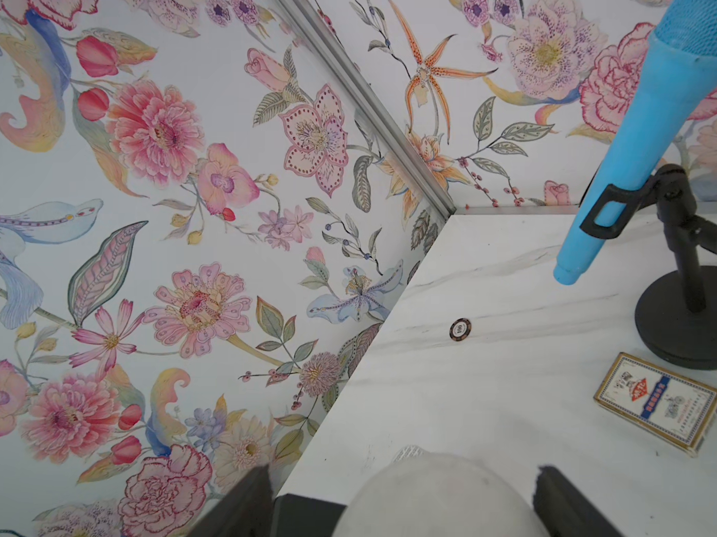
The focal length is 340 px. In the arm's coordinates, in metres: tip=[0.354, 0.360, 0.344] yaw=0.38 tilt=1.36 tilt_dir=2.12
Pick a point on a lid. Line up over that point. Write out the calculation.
Lid: pixel (444, 534)
Where the gripper would land: (405, 492)
Gap right in the image: about 0.016 m
Gap up in the image: about -0.014 m
Image right, in the arm's axes = (cos(yaw), sin(yaw)) = (cos(0.38), sin(0.38)) = (0.929, 0.371)
Image up, in the arm's axes = (-sin(yaw), cos(yaw)) = (-0.371, 0.929)
Move = gap right * image right + gap up * image up = 0.016 * (0.929, 0.371) + (-0.014) * (-0.371, 0.929) = (0.020, -0.007) m
Target = tip + move = (0.354, 0.360) + (0.020, -0.007) = (0.374, 0.353) m
Length of the move = sqrt(0.020^2 + (-0.007)^2) = 0.021 m
Lined up before the move (within 0.02 m)? 0.021 >= 0.02, so no
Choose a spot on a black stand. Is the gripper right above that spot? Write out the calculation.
Black stand: pixel (706, 320)
Where the gripper would land: (405, 492)
Gap right in the image: about 0.150 m
Gap up in the image: about 0.207 m
Image right, in the arm's axes = (cos(yaw), sin(yaw)) = (cos(0.38), sin(0.38)) = (0.929, 0.371)
Image up, in the arm's axes = (-sin(yaw), cos(yaw)) = (-0.371, 0.929)
Move = gap right * image right + gap up * image up = 0.150 * (0.929, 0.371) + 0.207 * (-0.371, 0.929) = (0.063, 0.248) m
Target = tip + move = (0.354, 0.360) + (0.063, 0.248) = (0.417, 0.608) m
Length of the move = sqrt(0.063^2 + 0.248^2) = 0.256 m
Lined up (within 0.02 m)? 0.256 >= 0.02, so no
